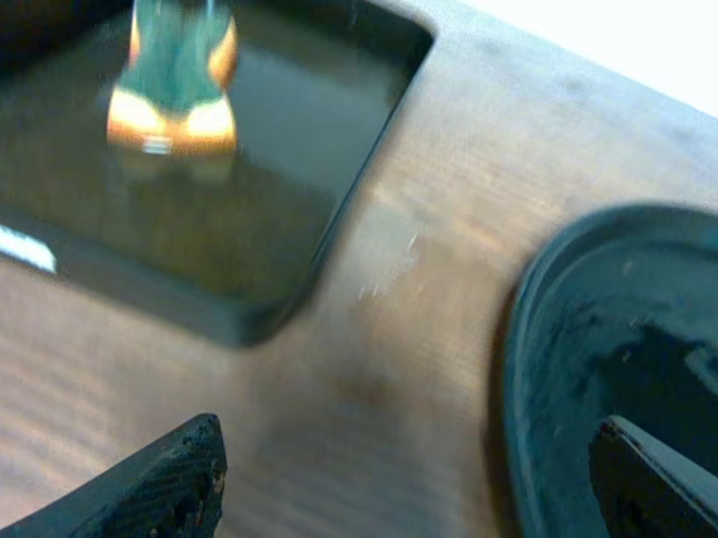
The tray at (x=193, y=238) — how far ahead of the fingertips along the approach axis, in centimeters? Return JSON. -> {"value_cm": 12.6}
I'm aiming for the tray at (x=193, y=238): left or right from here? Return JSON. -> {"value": "left"}
